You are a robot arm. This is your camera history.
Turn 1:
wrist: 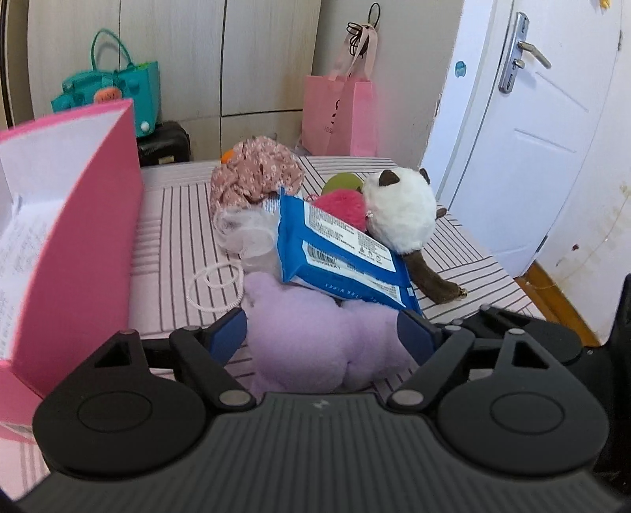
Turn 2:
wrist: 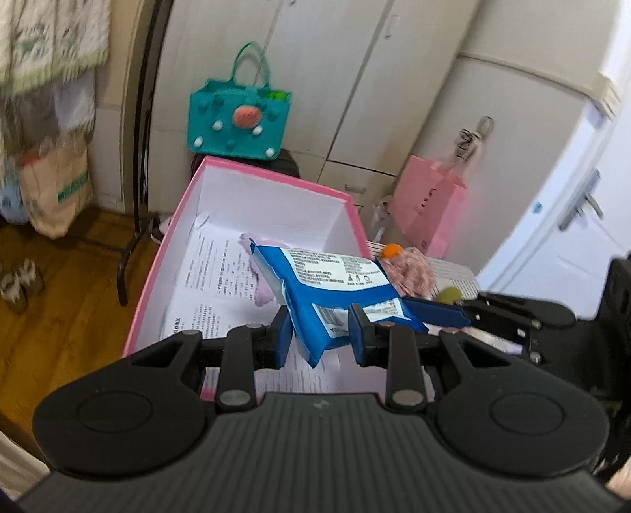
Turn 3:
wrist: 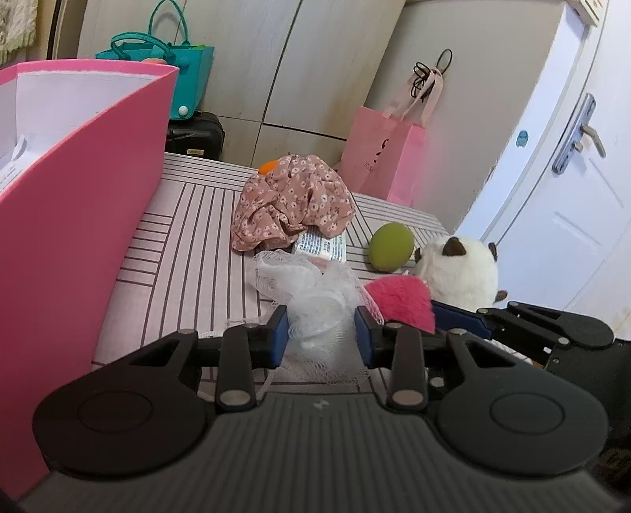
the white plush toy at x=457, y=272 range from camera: 203 millimetres
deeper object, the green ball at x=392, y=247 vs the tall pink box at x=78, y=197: the green ball
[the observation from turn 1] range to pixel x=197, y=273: 226 millimetres
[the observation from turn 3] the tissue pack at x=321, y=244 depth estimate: 228 millimetres
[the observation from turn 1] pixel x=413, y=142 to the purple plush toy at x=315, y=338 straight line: 606 millimetres
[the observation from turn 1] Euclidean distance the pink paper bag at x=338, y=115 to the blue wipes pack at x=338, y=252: 655 millimetres
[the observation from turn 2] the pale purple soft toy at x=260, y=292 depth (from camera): 350 millimetres
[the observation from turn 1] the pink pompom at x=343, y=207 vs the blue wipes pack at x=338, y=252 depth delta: 48 millimetres
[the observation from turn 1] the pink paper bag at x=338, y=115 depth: 754 millimetres
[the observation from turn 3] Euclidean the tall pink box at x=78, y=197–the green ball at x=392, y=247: 231 millimetres
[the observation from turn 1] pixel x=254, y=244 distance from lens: 206 millimetres
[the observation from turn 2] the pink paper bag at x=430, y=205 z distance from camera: 928 millimetres
